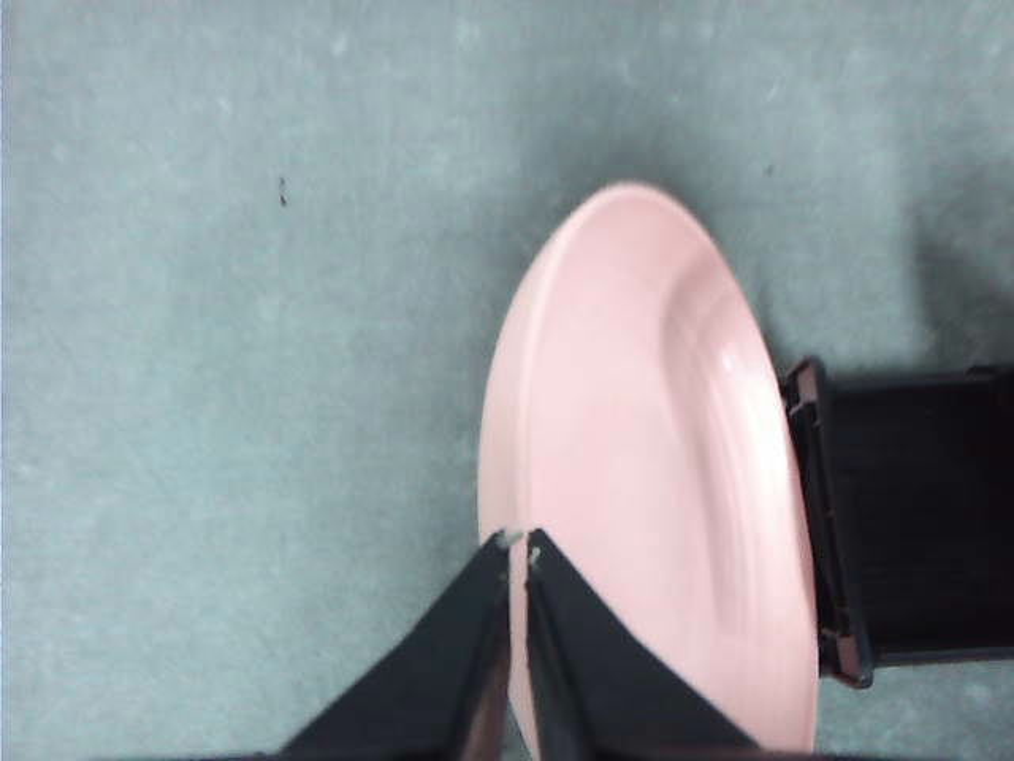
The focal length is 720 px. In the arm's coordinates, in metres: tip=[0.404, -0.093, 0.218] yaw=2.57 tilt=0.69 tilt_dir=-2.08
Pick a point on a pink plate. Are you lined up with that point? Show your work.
Pink plate: pixel (650, 478)
Going straight down, the gripper lands at: (545, 598)
Error right in the image ≈ 0.037 m
Error up in the image ≈ 0.035 m
Image right, in the arm's axes = (cos(yaw), sin(yaw)) = (cos(2.57), sin(2.57)) = (-0.841, 0.541)
Image up, in the arm's axes = (-sin(yaw), cos(yaw)) = (-0.541, -0.841)
Move = error right × image right + error up × image up = 0.037 × (-0.841, 0.541) + 0.035 × (-0.541, -0.841) = (-0.050, -0.009) m
Goal = tip + move = (0.404, -0.093) + (-0.050, -0.009) = (0.354, -0.102) m
Length of the move = √((-0.050)² + (-0.009)²) = 0.051 m
Lined up (within 0.02 m)? 0.051 ≥ 0.02, so no
